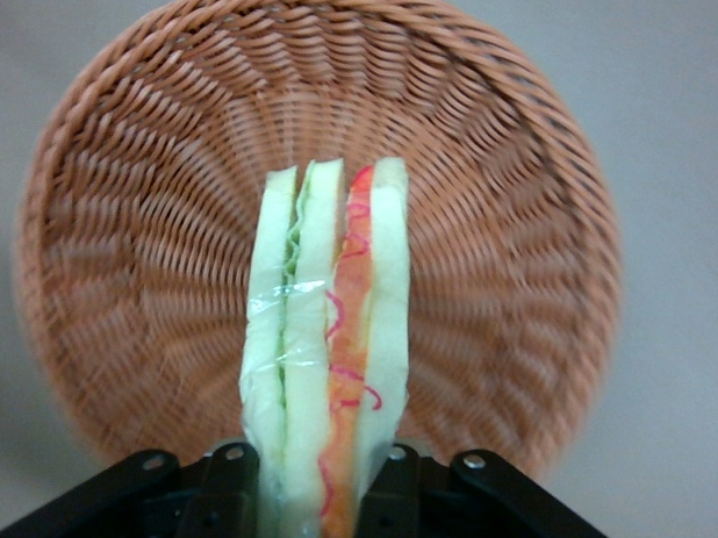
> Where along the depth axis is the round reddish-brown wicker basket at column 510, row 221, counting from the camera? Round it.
Approximately 10 inches
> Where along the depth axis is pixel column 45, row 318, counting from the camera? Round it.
Approximately 9 inches
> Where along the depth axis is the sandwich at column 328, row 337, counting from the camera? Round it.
Approximately 5 inches
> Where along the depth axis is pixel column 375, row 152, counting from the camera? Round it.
Approximately 9 inches
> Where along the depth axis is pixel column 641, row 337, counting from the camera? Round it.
Approximately 10 inches
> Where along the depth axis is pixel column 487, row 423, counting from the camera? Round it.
Approximately 10 inches
